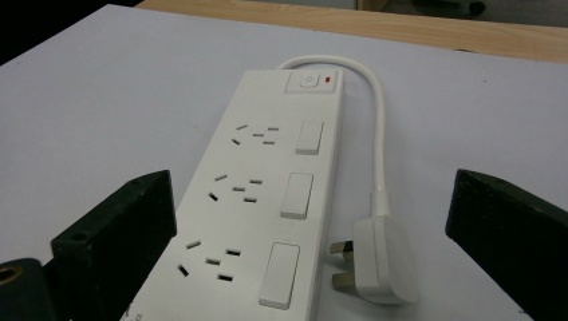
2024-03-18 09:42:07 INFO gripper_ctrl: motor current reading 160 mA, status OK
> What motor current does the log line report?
The log line reports a motor current of 160 mA.
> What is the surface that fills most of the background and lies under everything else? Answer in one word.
Table
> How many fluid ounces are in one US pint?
16 fluid ounces
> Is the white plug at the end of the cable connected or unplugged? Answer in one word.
Unplugged
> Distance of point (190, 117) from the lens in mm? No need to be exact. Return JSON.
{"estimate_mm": 264}
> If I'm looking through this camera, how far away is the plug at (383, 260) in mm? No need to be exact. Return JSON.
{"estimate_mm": 122}
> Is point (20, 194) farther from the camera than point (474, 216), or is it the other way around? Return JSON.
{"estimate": "point (20, 194)"}
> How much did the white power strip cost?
Can't tell from the photo.
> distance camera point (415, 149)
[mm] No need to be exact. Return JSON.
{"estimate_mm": 199}
